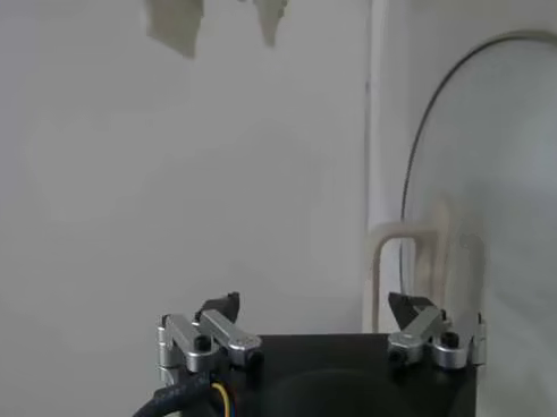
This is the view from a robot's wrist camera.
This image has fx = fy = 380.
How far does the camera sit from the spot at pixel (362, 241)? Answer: 56.5 cm
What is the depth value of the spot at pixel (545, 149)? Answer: 16.4 cm
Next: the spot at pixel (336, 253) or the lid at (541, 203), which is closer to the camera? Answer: the lid at (541, 203)
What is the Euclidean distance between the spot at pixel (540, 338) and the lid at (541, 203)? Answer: 6.3 cm
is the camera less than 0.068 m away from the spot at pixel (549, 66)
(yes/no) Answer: no
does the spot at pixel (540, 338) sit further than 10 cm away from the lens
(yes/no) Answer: yes
